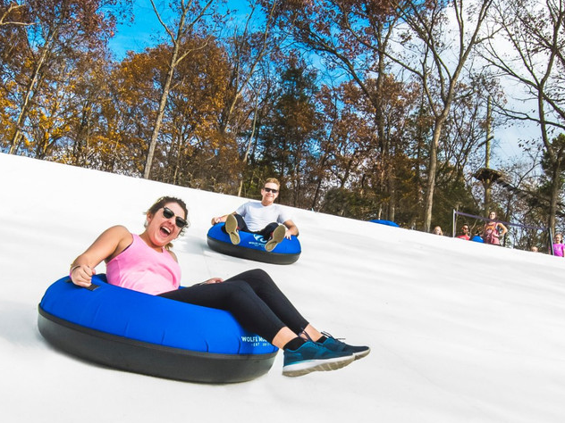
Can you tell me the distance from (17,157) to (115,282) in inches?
322

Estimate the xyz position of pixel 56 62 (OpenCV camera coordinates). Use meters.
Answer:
(-8.10, -5.39, 19.77)

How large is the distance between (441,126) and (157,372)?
16.7m

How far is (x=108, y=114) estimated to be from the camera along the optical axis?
70.2ft

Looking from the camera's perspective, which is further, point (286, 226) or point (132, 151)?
point (132, 151)

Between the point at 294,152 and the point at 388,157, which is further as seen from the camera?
the point at 294,152

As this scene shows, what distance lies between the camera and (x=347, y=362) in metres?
2.37

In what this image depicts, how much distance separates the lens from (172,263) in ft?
9.22

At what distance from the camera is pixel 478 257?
27.7ft

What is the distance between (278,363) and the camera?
2.89 m

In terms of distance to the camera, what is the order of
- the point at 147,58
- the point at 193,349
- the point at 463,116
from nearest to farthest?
1. the point at 193,349
2. the point at 147,58
3. the point at 463,116

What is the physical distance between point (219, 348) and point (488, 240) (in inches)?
423

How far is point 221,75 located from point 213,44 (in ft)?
4.07

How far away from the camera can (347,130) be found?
22.3 m

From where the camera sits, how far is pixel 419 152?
26.0 m

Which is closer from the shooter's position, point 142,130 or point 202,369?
point 202,369

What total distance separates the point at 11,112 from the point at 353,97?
12.5m

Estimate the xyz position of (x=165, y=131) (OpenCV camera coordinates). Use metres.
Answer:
(-4.71, -3.22, 22.63)

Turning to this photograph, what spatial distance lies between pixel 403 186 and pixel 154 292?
20.4 m

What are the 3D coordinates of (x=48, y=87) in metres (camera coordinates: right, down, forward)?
(-8.17, -4.37, 19.20)

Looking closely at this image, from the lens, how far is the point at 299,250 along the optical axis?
227 inches

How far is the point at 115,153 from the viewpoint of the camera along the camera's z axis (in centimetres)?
2125

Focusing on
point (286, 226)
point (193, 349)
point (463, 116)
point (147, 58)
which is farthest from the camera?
point (463, 116)
